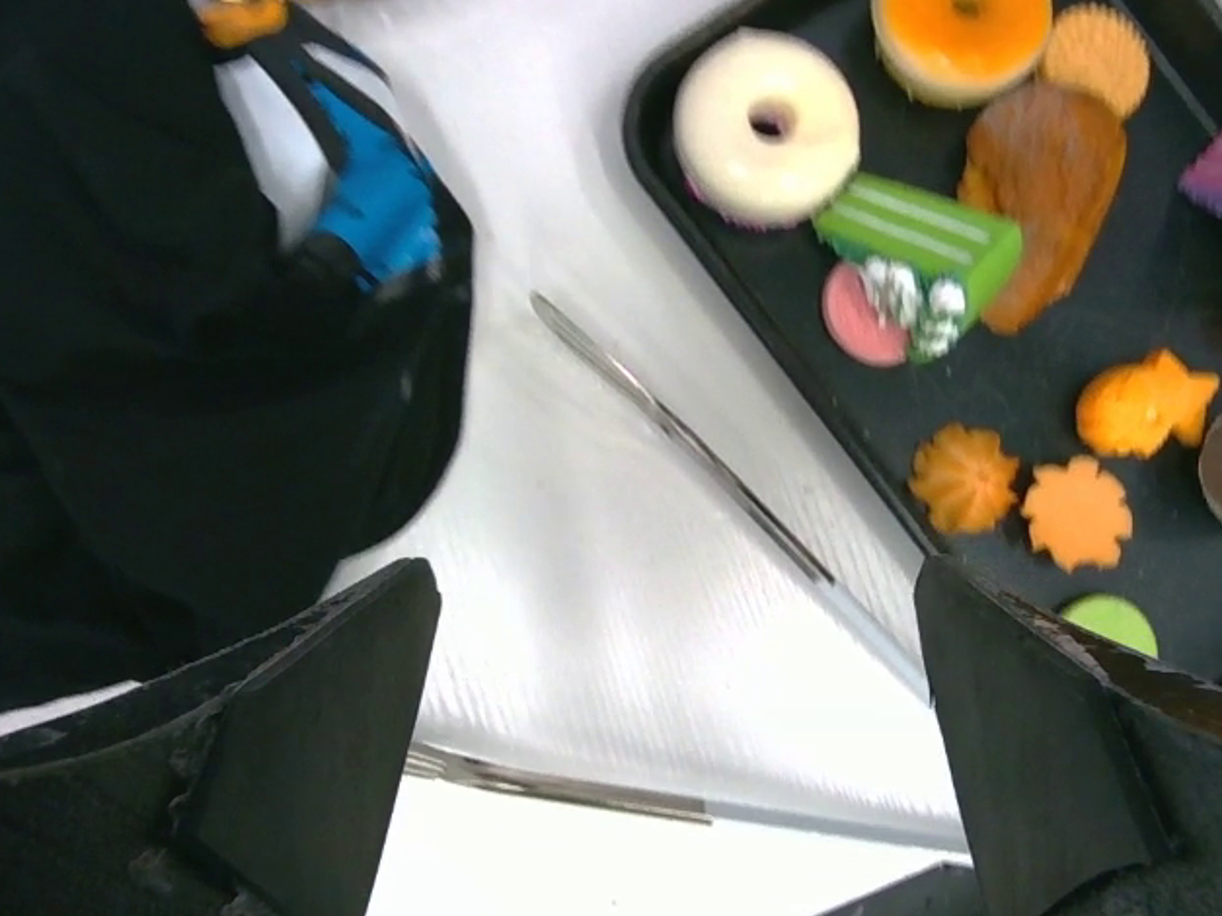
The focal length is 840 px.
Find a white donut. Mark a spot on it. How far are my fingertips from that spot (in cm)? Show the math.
Where the fingertips would meet: pixel (675, 576), depth ≈ 14.9 cm
White donut: pixel (761, 82), depth ≈ 30.5 cm
Ahead = object depth - fingertip depth = 30.5 - 14.9 = 15.6 cm
Right of the fingertips ≈ 2.9 cm
Down from the fingertips ≈ -16.0 cm
Total distance = √(ahead² + right² + down²) = √(15.6² + 2.9² + (-16.0)²) = 22.5 cm
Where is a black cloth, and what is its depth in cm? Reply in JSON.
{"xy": [152, 419], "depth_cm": 24.0}
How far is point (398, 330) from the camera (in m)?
0.262
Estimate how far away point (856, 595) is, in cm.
32.4
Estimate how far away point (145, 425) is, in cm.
23.9
